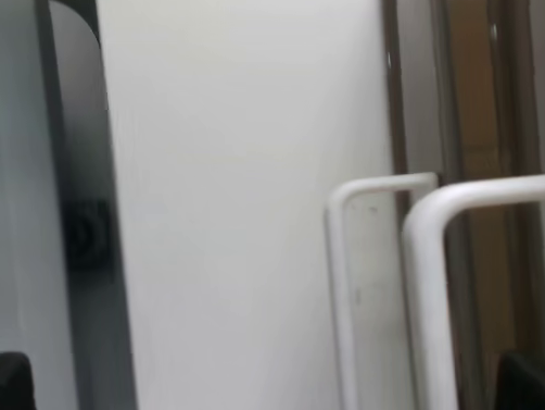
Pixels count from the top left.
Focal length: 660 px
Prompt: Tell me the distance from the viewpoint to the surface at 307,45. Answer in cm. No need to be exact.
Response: 27 cm from the camera.

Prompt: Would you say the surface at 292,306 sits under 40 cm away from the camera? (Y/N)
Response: Y

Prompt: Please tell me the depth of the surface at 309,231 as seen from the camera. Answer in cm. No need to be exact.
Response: Looks like 28 cm.

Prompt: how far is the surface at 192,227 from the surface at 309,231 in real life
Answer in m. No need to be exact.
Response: Around 0.05 m.

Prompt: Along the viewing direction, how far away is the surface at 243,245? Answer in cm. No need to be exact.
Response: 28 cm.

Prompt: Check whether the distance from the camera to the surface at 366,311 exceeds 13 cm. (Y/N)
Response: Y

